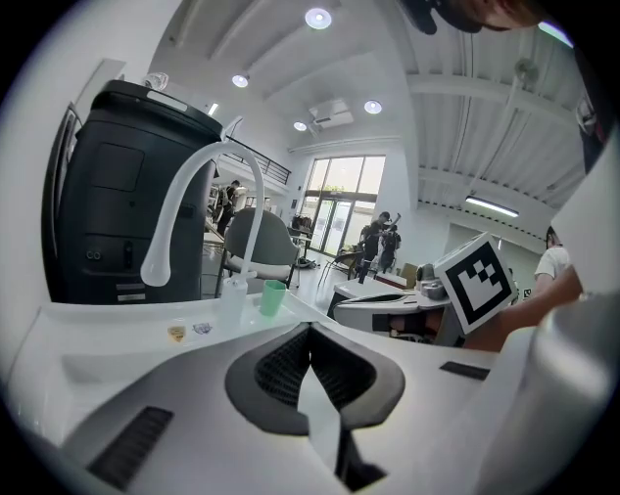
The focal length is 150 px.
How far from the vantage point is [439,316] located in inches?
3.96

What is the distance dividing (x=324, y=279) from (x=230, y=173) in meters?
5.04

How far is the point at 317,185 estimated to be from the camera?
5.82m

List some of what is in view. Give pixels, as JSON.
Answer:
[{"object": "black cabinet", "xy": [122, 194]}]

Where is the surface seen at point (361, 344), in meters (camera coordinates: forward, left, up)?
(0.070, -0.028, -0.053)

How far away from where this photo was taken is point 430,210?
3.47 metres

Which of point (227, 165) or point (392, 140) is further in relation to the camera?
point (227, 165)

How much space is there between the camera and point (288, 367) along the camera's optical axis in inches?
2.88

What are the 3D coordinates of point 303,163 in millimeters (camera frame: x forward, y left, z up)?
(6034, 293, 3703)

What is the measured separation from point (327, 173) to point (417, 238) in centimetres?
405.8

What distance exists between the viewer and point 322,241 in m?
5.58

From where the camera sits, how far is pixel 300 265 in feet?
9.40

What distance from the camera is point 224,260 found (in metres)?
0.87

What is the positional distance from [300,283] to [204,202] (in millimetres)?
1830

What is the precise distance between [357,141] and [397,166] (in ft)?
5.35

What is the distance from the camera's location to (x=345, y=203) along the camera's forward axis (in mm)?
5129

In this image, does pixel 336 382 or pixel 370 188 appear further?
pixel 370 188
